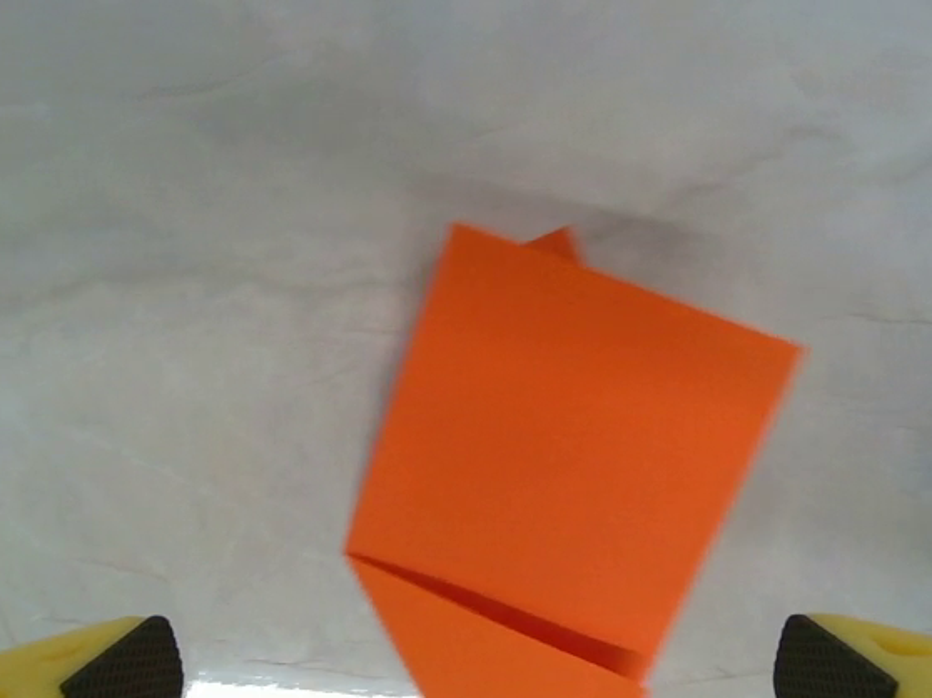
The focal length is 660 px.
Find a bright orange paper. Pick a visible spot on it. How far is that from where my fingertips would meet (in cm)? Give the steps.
Where the fingertips would meet: at (475, 651), depth ≈ 9.3 cm
Bright orange paper: at (577, 418), depth ≈ 17.4 cm
Forward = object depth − fingertip depth = 17.4 − 9.3 = 8.1 cm
Right of the fingertips ≈ 2.8 cm
Down from the fingertips ≈ -3.1 cm
Straight-line distance = √(forward² + right² + down²) = √(8.1² + 2.8² + (-3.1)²) = 9.1 cm
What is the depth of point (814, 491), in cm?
22.1
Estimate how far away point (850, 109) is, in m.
0.209
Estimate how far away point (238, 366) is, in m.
0.177
